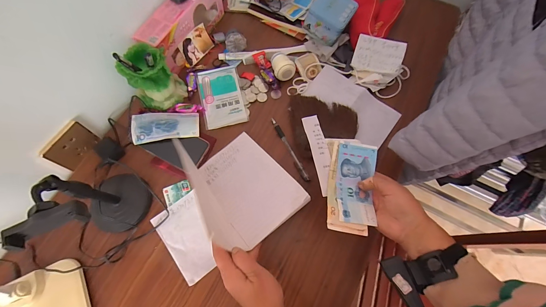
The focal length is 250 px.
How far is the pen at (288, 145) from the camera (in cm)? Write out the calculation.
Edges: (271, 118), (308, 181)
Real span across the view ~ 15.5 cm
Span in pixels = sqrt((308 - 271)**2 + (181 - 118)**2) = 73 px
Depth = focal length * real span / span in pixels = 250 * 15.5 / 73 = 53.1 cm
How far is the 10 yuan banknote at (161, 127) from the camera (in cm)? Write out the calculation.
Edges: (130, 130), (199, 121)
Real span across the view ~ 15.5 cm
Span in pixels = sqrt((199 - 130)**2 + (130 - 121)**2) = 70 px
Depth = focal length * real span / span in pixels = 250 * 15.5 / 70 = 55.4 cm
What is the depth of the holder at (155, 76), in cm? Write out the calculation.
Edges: (130, 46), (171, 108)
Real span across the view ~ 15.2 cm
Span in pixels = sqrt((171 - 130)**2 + (108 - 46)**2) = 74 px
Depth = focal length * real span / span in pixels = 250 * 15.2 / 74 = 51.4 cm
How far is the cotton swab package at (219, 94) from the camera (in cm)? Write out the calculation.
Edges: (216, 68), (228, 126)
Real span across the view ~ 13.5 cm
Span in pixels = sqrt((228 - 216)**2 + (126 - 68)**2) = 59 px
Depth = focal length * real span / span in pixels = 250 * 13.5 / 59 = 57.2 cm
